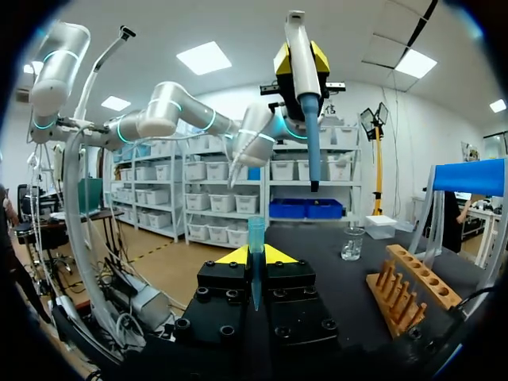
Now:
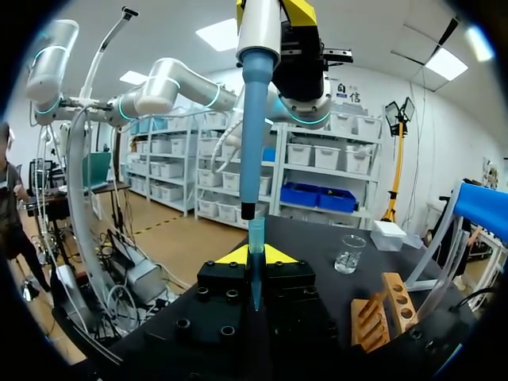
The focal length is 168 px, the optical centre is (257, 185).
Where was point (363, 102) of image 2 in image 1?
[339, 113]
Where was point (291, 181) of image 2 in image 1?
[277, 197]
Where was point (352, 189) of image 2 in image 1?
[338, 196]
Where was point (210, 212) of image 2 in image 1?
[201, 235]
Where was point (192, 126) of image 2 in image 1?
[175, 151]
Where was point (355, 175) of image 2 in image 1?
[338, 183]
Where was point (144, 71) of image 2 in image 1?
[127, 97]
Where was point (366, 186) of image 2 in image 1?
[350, 191]
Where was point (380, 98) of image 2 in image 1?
[355, 107]
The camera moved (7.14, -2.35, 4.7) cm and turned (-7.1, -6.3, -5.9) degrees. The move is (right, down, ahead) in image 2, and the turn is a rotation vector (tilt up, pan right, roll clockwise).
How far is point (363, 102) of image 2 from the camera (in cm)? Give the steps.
Match in image 1: (339, 113)
Lens distortion: too large to triangulate
Depth ≈ 182.5 cm
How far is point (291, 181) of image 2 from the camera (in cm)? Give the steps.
Match in image 1: (277, 197)
Lens distortion: small
Corrected for the turn = (277, 197) rotated by (7.1, 6.3, 5.9) degrees = (296, 179)
Shift in x = 296 - 291 = 5 px, too small to triangulate
Depth ≈ 238.1 cm
